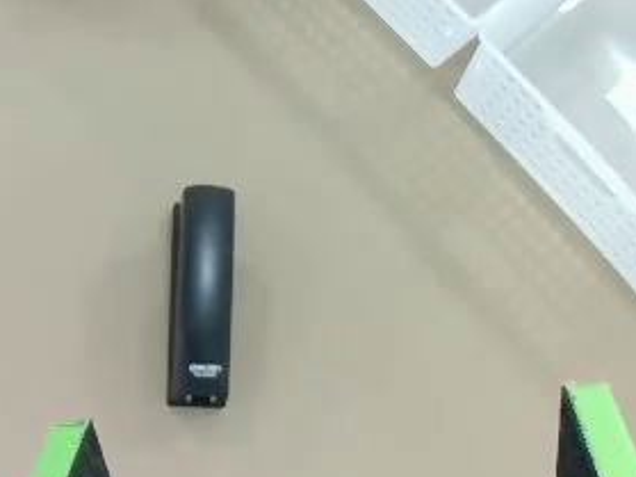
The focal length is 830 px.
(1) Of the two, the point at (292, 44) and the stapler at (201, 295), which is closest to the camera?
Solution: The stapler at (201, 295) is the nearer one.
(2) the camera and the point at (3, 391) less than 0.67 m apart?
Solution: Yes.
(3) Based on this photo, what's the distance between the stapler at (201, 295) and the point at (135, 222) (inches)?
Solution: Straight line: 3.2 in.
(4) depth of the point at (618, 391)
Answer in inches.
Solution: About 20.4 in.
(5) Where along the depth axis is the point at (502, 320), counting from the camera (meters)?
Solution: The camera is 0.514 m from the point at (502, 320).
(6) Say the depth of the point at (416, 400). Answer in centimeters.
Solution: Its depth is about 48.4 cm.
